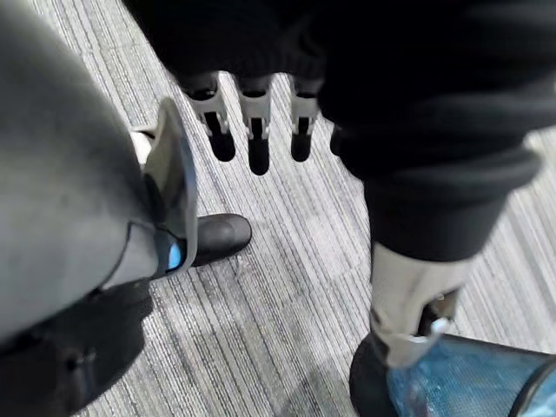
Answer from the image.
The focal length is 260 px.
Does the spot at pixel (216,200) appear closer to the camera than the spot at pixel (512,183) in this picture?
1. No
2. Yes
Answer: 1.
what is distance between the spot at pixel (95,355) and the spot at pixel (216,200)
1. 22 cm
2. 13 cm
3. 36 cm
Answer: 3.
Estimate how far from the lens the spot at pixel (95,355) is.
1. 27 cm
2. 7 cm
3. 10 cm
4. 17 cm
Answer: 2.
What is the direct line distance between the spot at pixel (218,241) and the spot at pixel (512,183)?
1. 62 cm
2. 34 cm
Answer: 2.
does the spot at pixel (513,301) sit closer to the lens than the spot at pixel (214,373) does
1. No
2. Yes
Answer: 1.
